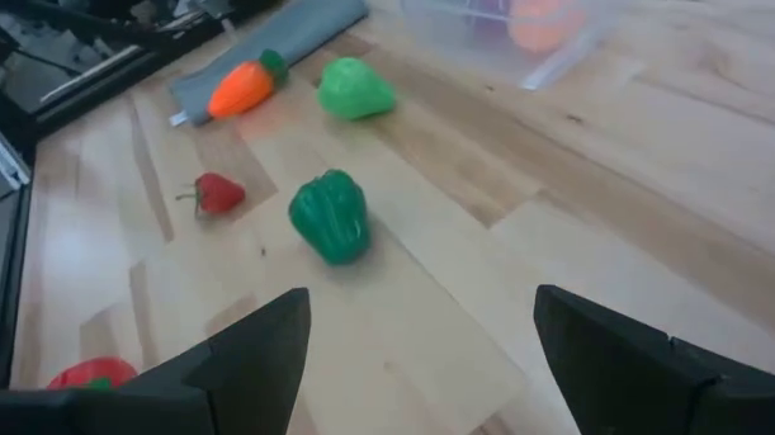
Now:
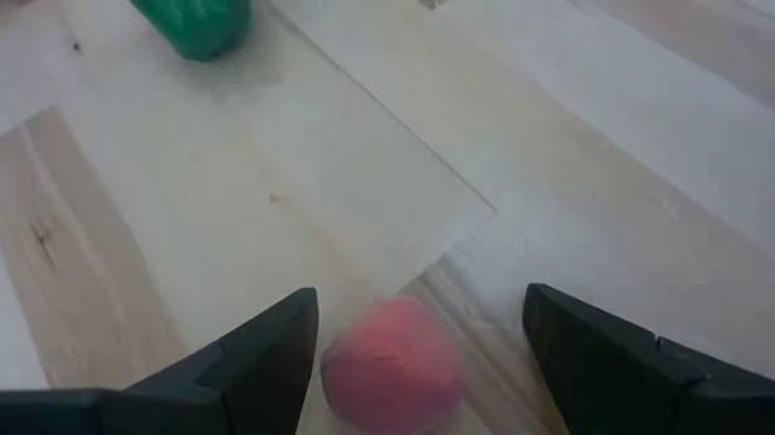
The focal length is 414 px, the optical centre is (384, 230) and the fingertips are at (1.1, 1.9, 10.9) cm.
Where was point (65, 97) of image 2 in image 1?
[257, 288]
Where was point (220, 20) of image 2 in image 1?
[353, 245]
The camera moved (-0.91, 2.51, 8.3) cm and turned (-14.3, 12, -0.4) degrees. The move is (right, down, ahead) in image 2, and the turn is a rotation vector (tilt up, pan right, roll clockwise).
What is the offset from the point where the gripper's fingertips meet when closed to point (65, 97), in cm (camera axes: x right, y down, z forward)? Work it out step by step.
Same point in image 1: (257, 288)
Lens distortion: small
Corrected for the turn = (257, 288) rotated by (14.3, -12, 0.4) degrees = (154, 183)
Shift in x = 154 - 65 = 89 px
Pixels from centre = 154 - 384 = -230 px
Depth = (focal length * move right - pixels from centre * move ahead) / shift = (414 * (-0.91) - (-230) * 8.3) / 89 = (-376.74 - (-1909)) / 89 = 1532.26 / 89 = 17.2 cm
Right of the camera ~ -13.5 cm
Down from the camera ~ -5.6 cm
Offset = (right, down, depth) - fingertips = (-13.5, -5.6, 17.2) - (1.1, 1.9, 10.9) = (-14.6, -7.5, 6.3) cm
Between the fingers? no
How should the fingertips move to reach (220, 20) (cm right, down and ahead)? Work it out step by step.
Same point in image 1: (353, 245)
Lens distortion: small
Corrected for the turn = (353, 245) rotated by (14.3, -12, 0.4) degrees = (261, 138)
Shift in y = 138 - 20 = 118 px
Pixels from centre = 138 - 230 = -92 px
Depth = (focal length * move down - pixels from centre * move ahead) / shift = (414 * 2.51 - (-92) * 8.3) / 118 = (1039.14 - (-763.6)) / 118 = 1802.74 / 118 = 15.3 cm
Right of the camera = (x - centre x) * depth / focal length = (220 - 384) * 15.3 / 414 = -6.1 cm
Down from the camera = (y - centre y) * depth / focal length = (20 - 230) * 15.3 / 414 = -7.8 cm
Offset = (right, down, depth) - fingertips = (-6.1, -7.8, 15.3) - (1.1, 1.9, 10.9) = (-7.2, -9.7, 4.4) cm
Between the fingers? no
